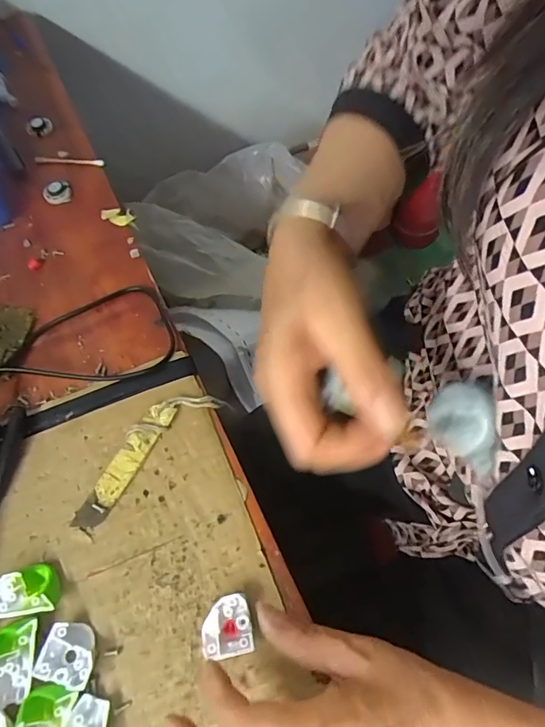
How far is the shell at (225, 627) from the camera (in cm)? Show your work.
Opposite edges: (227, 595), (227, 659)
Actual span ~ 4.0 cm
Span in the image = 659 - 595 = 64 px
Focal length ~ 470 px
Depth = focal length * actual span / span in the image = 470 * 4.0 / 64 = 29.4 cm
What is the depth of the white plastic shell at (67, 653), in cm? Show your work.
Opposite edges: (86, 623), (65, 688)
Actual span ~ 4.1 cm
Span in the image = sqrt((86 - 65)**2 + (688 - 623)**2) = 68 px
Depth = focal length * actual span / span in the image = 470 * 4.1 / 68 = 28.3 cm
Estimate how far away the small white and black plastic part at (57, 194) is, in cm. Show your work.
Opposite edges: (42, 193), (72, 193)
Actual span ~ 2.9 cm
Span in the image = 72 - 42 = 30 px
Depth = focal length * actual span / span in the image = 470 * 2.9 / 30 = 45.4 cm
